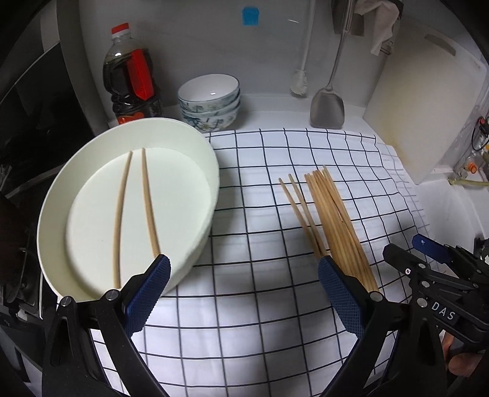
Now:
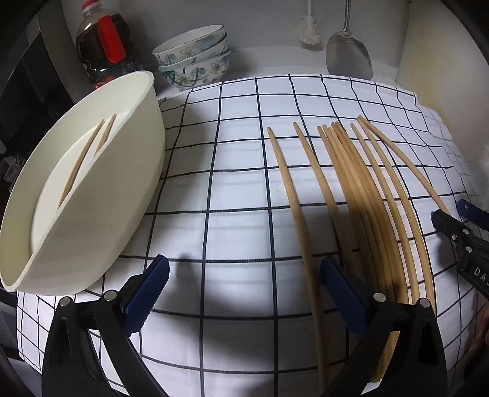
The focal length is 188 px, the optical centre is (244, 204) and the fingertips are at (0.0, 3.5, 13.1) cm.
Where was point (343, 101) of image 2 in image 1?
[321, 151]
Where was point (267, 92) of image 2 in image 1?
[270, 145]
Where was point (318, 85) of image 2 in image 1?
[304, 138]
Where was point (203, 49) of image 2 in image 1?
[225, 104]
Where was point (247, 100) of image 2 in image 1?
[255, 150]
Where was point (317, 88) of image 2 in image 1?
[303, 141]
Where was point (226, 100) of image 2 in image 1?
[241, 150]
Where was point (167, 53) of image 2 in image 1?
[196, 104]
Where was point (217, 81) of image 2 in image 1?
[230, 129]
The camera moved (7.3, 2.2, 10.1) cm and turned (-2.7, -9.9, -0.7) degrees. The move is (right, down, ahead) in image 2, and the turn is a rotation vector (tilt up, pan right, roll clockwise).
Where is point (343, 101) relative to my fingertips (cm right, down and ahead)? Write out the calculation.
Match in image 1: (321, 151)
Lens distortion: too large to triangulate
Estimated depth ≈ 19.8 cm
Right of the camera ≈ 13.2 cm
Down from the camera ≈ -13.7 cm
From the fingertips = (right, down, depth) - fingertips = (13.2, -13.7, 19.8) - (0.0, 3.5, 13.1) = (13.2, -17.2, 6.7) cm
Between the fingers? no
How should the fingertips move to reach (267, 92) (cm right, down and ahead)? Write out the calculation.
Match in image 1: (270, 145)
Lens distortion: too large to triangulate
Estimated depth ≈ 20.7 cm
Right of the camera ≈ 2.9 cm
Down from the camera ≈ -14.2 cm
From the fingertips = (right, down, depth) - fingertips = (2.9, -14.2, 20.7) - (0.0, 3.5, 13.1) = (2.9, -17.7, 7.6) cm
Between the fingers? no
